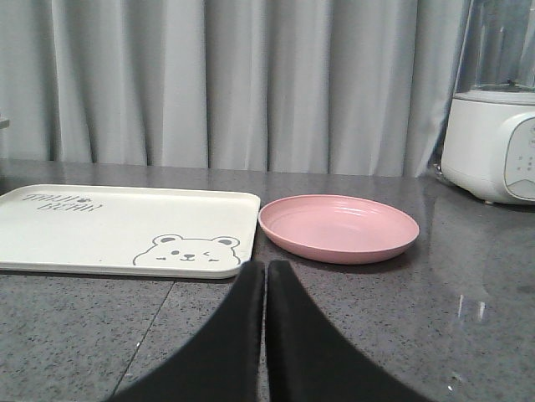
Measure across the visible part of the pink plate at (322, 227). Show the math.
Real size: about 18.9 cm
Edge pixels: (259, 222), (416, 236)
Size in the image = sqrt((416 - 259)^2 + (236 - 222)^2) = 158 px
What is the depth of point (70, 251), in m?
0.47
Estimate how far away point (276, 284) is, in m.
0.10
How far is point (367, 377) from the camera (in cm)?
6.5
